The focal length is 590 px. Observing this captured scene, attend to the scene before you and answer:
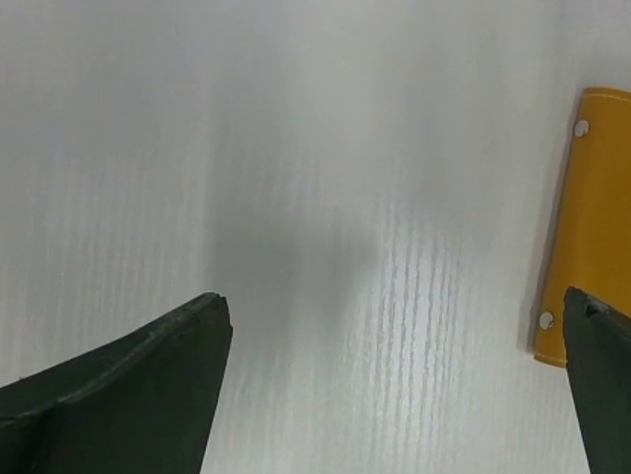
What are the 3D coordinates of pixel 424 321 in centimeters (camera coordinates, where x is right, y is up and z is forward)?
(3.9, -3.0, 20.9)

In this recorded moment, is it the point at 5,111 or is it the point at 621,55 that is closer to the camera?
the point at 5,111

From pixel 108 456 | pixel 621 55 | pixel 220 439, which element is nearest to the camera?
pixel 108 456

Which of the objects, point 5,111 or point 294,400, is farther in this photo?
point 294,400

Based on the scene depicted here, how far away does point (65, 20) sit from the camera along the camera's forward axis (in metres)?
0.18

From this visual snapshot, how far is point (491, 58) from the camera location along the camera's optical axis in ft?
0.68

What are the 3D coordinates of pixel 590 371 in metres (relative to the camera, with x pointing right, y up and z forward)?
(0.058, -0.028, 0.118)

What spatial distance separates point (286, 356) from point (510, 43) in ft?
0.45

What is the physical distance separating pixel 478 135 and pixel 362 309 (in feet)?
0.25

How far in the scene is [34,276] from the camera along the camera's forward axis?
0.598 ft

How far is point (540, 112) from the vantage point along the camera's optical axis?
0.697 feet

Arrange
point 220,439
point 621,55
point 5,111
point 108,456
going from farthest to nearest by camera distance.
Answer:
point 621,55 → point 220,439 → point 5,111 → point 108,456

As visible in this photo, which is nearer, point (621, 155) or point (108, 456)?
point (108, 456)

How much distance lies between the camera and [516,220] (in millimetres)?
214

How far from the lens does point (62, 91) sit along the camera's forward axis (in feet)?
0.59

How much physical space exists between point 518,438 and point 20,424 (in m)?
0.20

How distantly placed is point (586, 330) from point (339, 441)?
0.11 metres

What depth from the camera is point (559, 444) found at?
0.741 ft

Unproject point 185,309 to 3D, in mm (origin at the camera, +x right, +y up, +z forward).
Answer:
(-28, -16, 133)

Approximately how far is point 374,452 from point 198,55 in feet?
0.48

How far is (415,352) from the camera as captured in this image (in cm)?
21.0

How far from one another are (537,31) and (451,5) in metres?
0.04

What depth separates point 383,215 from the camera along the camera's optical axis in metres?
0.20
